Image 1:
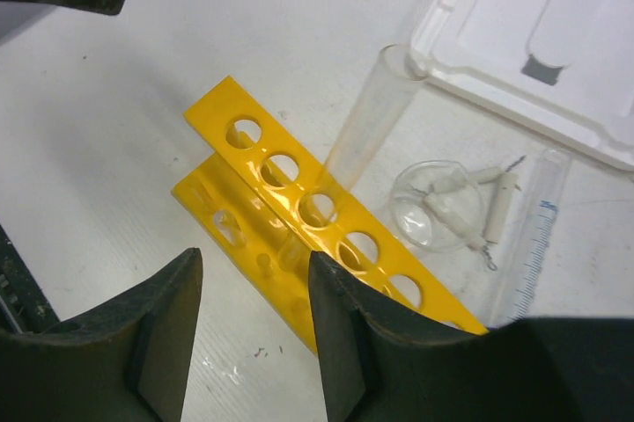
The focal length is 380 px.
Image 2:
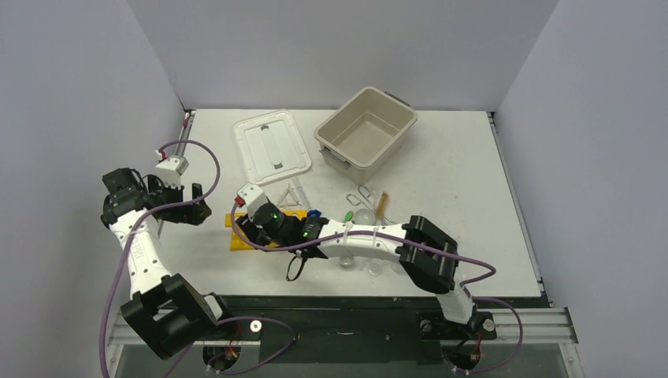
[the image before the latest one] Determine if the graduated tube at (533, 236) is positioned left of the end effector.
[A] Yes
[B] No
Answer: [B]
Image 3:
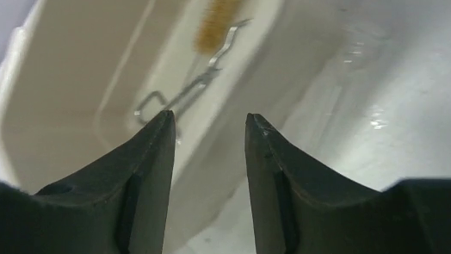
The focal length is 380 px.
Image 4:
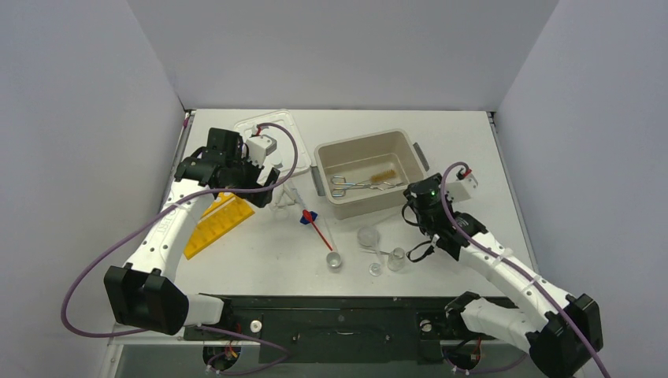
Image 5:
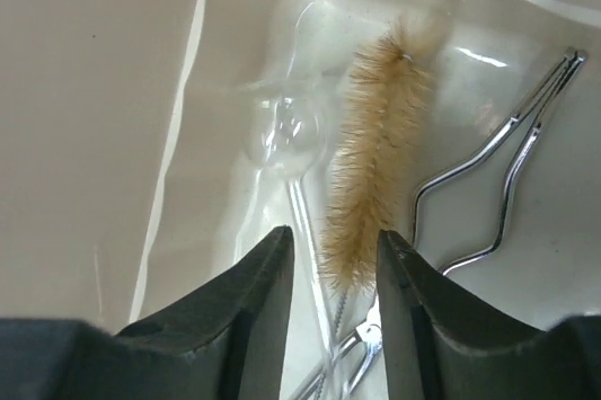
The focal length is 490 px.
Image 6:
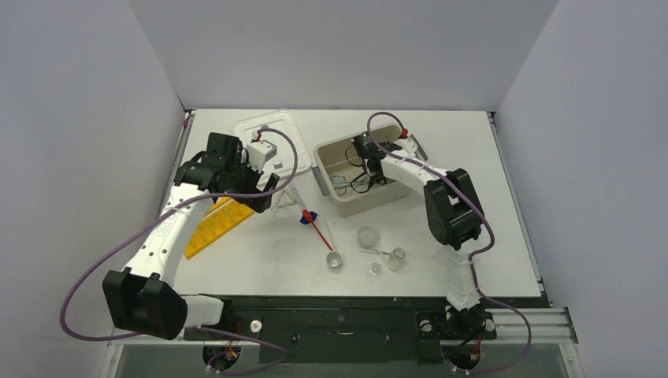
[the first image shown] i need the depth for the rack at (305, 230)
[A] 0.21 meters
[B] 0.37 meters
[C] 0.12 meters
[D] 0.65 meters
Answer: [A]
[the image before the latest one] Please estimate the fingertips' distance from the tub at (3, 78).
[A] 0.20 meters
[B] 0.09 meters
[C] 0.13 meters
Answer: [A]
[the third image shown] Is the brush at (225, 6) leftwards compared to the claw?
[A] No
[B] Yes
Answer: [A]
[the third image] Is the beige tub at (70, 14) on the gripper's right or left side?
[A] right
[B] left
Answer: [B]
